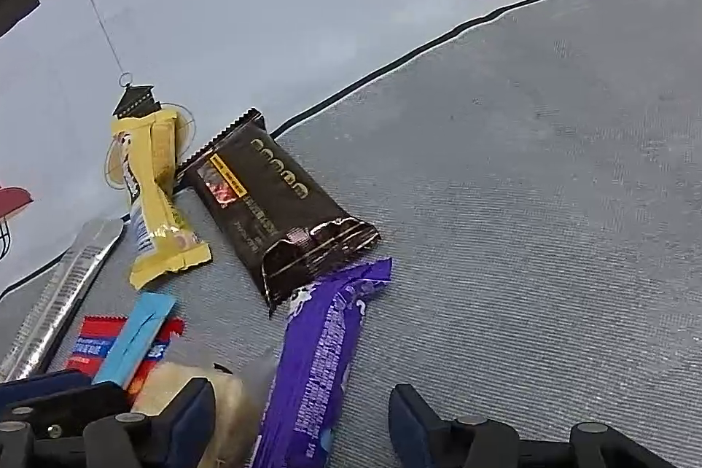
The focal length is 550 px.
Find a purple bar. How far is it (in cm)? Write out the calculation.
Location: (309, 398)
Edges: (272, 382), (341, 405)
Size in the image = √((341 − 272)² + (405 − 382)²) = 73 px
True size ≈ 2.2 cm
Distance from the camera = focal length × true size ÷ size in the image = 550 × 2.2 ÷ 73 = 16.6 cm
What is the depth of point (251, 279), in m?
0.224
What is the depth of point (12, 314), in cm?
29.1
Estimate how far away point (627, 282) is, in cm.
14.9
